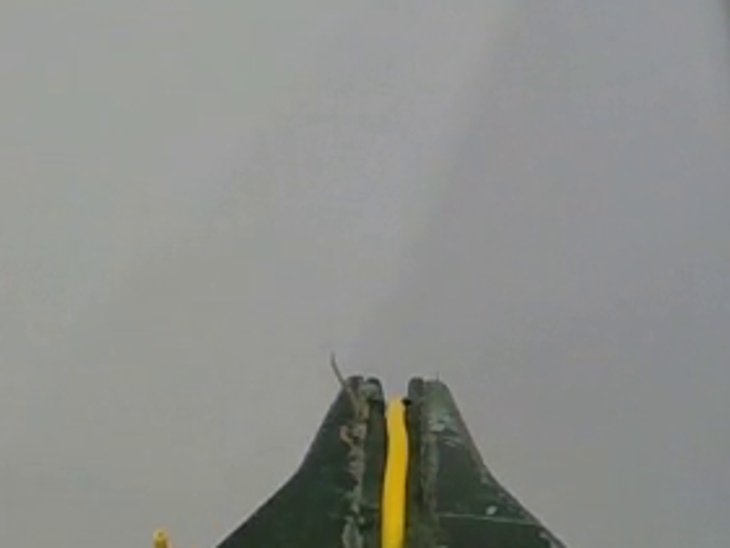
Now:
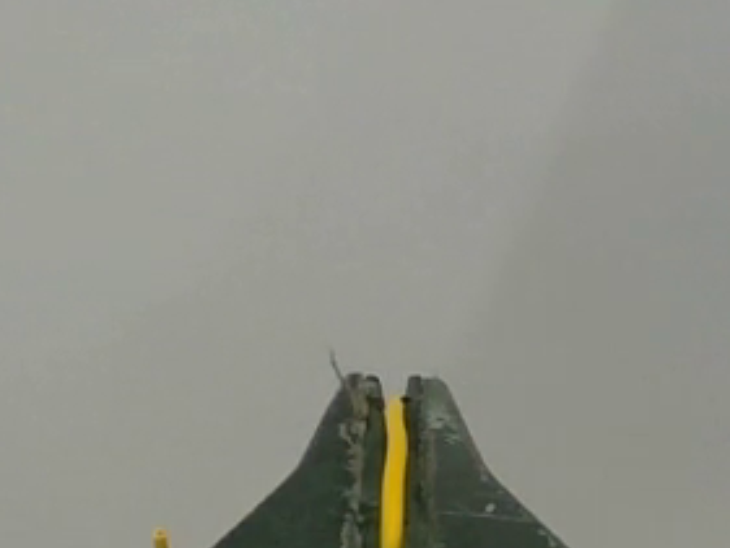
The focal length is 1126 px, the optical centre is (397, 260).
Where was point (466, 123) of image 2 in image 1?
[304, 278]
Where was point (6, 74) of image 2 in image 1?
out of view
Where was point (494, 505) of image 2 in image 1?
on the gripper
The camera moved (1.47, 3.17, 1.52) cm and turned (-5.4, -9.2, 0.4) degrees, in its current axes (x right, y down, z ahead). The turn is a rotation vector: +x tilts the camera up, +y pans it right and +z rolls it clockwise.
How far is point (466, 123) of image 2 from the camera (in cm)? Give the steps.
Same point in image 1: (304, 278)
Lens distortion: small
With the camera's turn undone = (304, 278) rotated by (5.4, 9.2, -0.4) degrees = (485, 171)
Shift in y = 171 - 123 = 48 px
Pixels from centre = 171 - 260 = -89 px
Depth = (focal length * move down - pixels from centre * move ahead) / shift = (1126 * 3.17 - (-89) * 1.52) / 48 = (3569.42 - (-135.28)) / 48 = 3704.7 / 48 = 77.2 cm
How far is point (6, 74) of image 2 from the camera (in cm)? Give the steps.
Same point in image 1: out of view, so can't triangulate
Depth: about 66.1 cm
